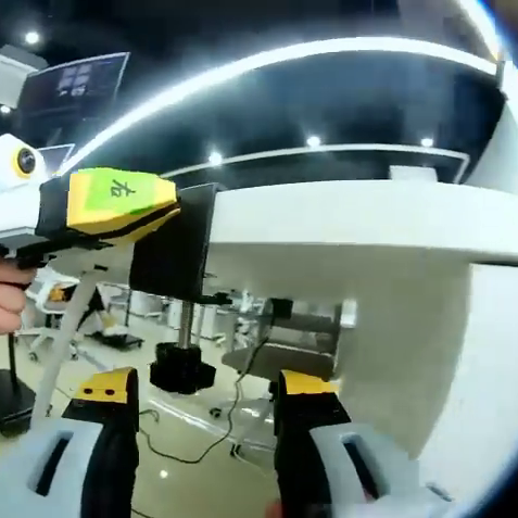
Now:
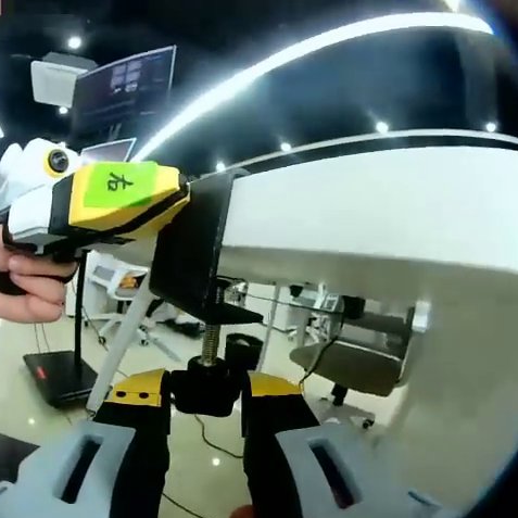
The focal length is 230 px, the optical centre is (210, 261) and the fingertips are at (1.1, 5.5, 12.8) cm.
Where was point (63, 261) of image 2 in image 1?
[27, 267]
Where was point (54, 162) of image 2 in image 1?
[23, 161]
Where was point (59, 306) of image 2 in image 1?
[18, 316]
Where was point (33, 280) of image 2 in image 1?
out of view
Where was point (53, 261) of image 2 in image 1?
[18, 266]
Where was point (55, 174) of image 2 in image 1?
[24, 174]
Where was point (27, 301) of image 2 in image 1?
out of view
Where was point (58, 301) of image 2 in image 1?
[18, 310]
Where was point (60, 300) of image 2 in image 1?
[20, 309]
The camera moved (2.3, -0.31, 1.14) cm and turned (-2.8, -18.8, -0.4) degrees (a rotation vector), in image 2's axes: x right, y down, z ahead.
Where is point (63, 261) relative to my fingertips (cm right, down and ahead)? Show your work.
Same point in image 1: (27, 267)
Lens distortion: too large to triangulate
Depth by eye ≈ 15.1 cm
Right of the camera ≈ -11.3 cm
Down from the camera ≈ 0.0 cm
Offset = (right, down, depth) - fingertips = (-11.3, 0.0, 15.1) - (1.1, 5.5, 12.8) = (-12.4, -5.5, 2.3) cm
Between the fingers? no
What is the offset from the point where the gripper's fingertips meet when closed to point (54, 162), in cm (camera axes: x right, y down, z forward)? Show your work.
Same point in image 1: (23, 161)
Lens distortion: too large to triangulate
Depth by eye ≈ 13.6 cm
Right of the camera ≈ -12.1 cm
Down from the camera ≈ -7.7 cm
Offset = (right, down, depth) - fingertips = (-12.1, -7.7, 13.6) - (1.1, 5.5, 12.8) = (-13.2, -13.2, 0.8) cm
Between the fingers? no
